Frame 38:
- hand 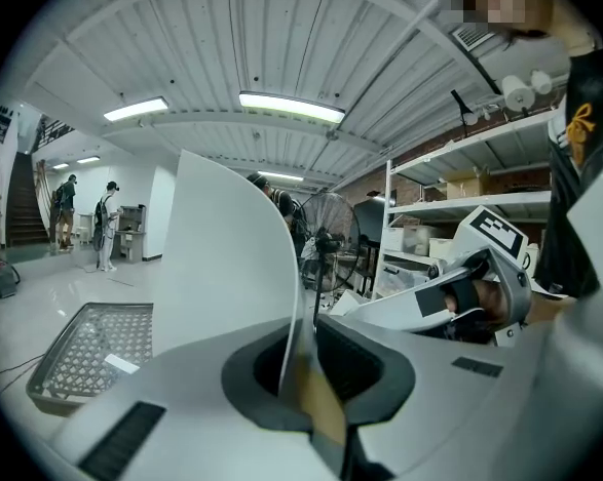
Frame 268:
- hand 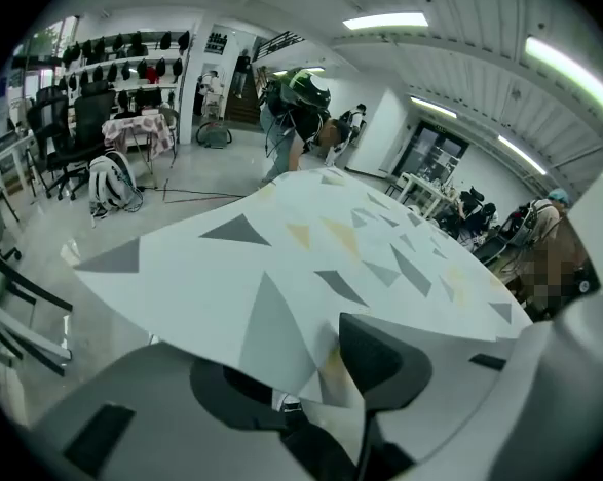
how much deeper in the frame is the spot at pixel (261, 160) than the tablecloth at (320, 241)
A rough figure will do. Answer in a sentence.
The distance from the camera to the spot at pixel (261, 160) exceeds that to the tablecloth at (320, 241) by 2.3 metres.
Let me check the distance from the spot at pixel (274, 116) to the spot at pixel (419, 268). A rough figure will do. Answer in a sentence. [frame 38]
From the spot at pixel (274, 116) to the spot at pixel (419, 268) it is 3.0 metres.
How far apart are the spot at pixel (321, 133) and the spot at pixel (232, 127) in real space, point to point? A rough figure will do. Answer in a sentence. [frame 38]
Measured in 3D, the distance from the spot at pixel (321, 133) to the spot at pixel (232, 127) is 1.7 metres.
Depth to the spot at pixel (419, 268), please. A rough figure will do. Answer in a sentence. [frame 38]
Seen from the camera, the spot at pixel (419, 268) lies at a depth of 1.2 metres.
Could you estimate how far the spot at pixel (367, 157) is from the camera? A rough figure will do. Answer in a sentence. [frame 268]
Looking through the camera, the spot at pixel (367, 157) is about 3.9 metres away.
